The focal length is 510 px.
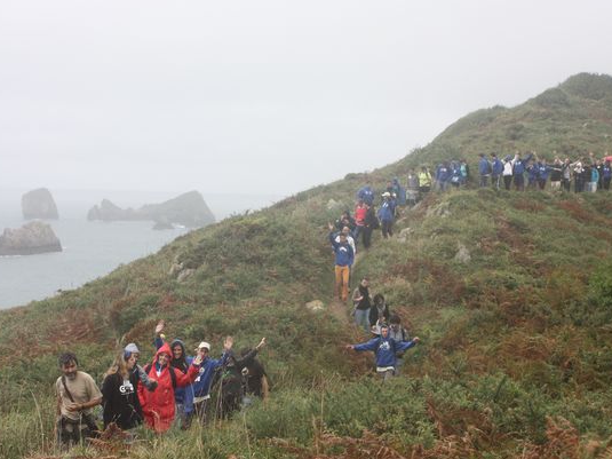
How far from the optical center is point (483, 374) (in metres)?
8.47

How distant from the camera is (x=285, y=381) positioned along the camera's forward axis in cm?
1011

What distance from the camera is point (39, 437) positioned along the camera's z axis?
6746 millimetres

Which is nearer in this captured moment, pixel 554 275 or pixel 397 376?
pixel 397 376

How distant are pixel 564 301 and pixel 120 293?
14932 millimetres

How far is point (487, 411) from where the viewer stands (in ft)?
21.1

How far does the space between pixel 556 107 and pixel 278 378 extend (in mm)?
42234

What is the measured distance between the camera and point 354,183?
1350 inches

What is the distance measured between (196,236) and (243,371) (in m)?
19.2

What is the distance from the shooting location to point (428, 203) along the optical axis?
22.4 m

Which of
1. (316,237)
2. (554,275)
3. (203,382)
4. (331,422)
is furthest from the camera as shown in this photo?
(316,237)

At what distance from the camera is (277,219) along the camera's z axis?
22.7 meters

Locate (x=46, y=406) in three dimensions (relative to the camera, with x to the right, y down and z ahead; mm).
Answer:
(-4387, 2996, 8489)

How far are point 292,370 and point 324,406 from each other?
4.04 meters

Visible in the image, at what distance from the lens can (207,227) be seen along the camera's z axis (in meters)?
29.8

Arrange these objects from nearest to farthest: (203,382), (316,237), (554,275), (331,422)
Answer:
(331,422) < (203,382) < (554,275) < (316,237)

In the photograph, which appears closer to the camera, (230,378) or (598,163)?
(230,378)

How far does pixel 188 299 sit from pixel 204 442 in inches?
417

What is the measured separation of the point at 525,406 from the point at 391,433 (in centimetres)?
189

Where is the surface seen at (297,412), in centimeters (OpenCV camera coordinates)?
(-11, 241, 669)

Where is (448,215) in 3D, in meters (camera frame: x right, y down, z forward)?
(5.51, -0.53, 19.79)

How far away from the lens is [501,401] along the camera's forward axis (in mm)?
7066

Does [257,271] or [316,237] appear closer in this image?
[257,271]
